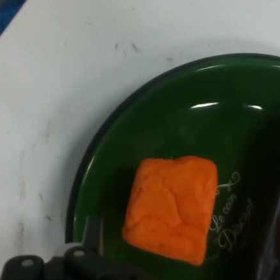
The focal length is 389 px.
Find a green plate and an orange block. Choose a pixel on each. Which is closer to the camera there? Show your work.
Green plate: at (109, 155), depth ~ 25.8 cm
Orange block: at (172, 208), depth ~ 21.8 cm
Depths: 21.8 < 25.8
Closer: orange block
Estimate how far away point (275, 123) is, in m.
0.28
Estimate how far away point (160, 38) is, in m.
0.29
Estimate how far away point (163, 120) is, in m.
0.27
